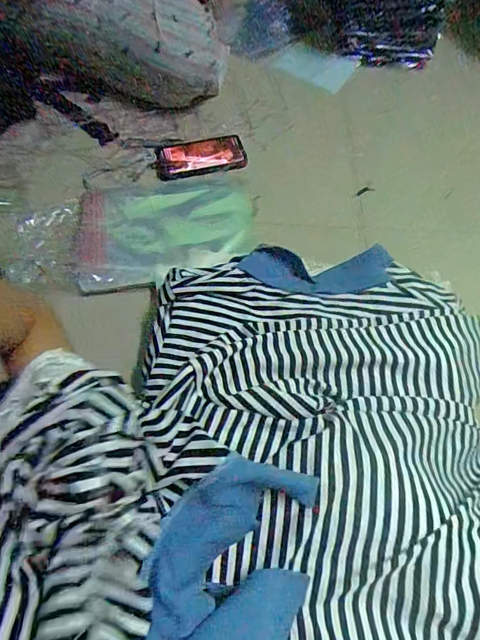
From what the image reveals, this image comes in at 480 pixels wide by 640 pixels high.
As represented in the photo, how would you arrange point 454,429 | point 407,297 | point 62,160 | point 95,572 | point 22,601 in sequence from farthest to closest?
point 62,160
point 407,297
point 454,429
point 22,601
point 95,572

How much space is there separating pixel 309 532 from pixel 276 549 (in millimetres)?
34

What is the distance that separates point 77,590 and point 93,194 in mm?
629

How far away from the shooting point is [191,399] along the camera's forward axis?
0.444 meters

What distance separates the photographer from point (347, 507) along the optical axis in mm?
396

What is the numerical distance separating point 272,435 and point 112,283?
0.352 metres

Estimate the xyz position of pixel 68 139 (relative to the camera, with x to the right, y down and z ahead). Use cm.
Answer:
(-30.8, -32.4, 75.5)

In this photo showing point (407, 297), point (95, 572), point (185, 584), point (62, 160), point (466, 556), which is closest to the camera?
point (95, 572)

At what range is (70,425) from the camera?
0.289 m

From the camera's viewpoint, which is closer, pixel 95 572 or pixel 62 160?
pixel 95 572

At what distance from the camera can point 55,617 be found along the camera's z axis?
23.7cm

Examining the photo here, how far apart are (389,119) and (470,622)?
3.254ft

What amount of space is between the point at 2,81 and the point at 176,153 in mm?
339

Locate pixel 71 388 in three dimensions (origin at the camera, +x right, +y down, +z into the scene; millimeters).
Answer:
(-123, 50, 307)

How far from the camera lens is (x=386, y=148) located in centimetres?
104.4

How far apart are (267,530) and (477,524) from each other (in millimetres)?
202

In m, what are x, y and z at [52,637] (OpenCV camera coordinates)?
(-0.102, 0.174, 0.230)

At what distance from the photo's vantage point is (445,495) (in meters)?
0.410

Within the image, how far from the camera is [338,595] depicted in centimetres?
37.8

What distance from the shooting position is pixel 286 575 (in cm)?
37.0

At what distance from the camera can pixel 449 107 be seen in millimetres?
947
